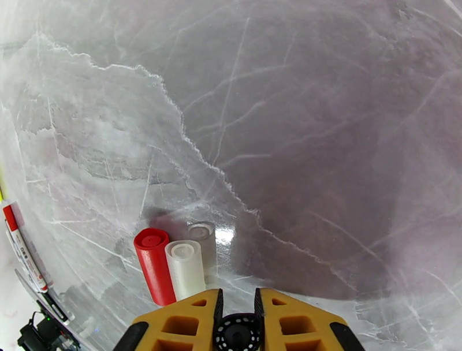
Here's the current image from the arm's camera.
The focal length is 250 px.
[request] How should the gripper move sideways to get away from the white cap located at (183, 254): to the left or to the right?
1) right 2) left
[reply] 1)
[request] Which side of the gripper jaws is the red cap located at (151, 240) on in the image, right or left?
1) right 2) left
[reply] 2)
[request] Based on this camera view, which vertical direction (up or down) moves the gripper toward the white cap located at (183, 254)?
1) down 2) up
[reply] 2)
